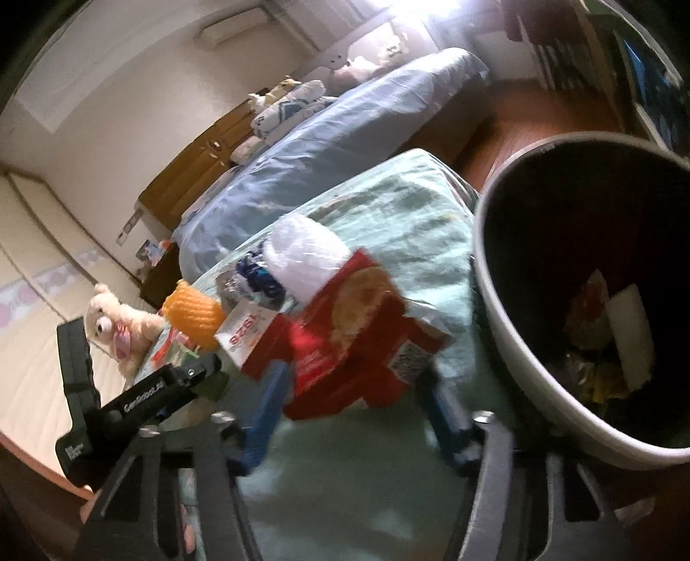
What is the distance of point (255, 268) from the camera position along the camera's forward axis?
218 millimetres

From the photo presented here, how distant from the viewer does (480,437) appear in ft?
0.224

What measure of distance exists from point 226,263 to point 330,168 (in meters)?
0.376

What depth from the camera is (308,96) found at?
53.94 inches

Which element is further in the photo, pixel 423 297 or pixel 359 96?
pixel 359 96

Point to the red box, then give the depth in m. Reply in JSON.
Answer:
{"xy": [358, 328], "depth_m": 0.103}

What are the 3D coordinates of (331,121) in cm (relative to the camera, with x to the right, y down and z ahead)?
(-5.3, -49.8, 63.9)

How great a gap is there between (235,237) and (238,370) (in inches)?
16.06

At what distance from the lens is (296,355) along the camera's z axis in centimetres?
12.2

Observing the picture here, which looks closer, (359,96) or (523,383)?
(523,383)

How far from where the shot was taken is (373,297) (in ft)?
0.359

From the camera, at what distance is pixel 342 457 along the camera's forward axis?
0.117 m

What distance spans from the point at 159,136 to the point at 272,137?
4.529 feet

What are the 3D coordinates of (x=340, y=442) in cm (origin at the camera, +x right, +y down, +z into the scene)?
(-0.5, 7.5, 12.3)

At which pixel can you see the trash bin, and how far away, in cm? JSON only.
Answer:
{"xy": [509, 345], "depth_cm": 7.8}

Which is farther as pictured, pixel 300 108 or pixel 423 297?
pixel 300 108

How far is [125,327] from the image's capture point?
0.423m

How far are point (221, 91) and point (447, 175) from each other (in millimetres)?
2944

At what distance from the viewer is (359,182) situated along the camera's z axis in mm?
306
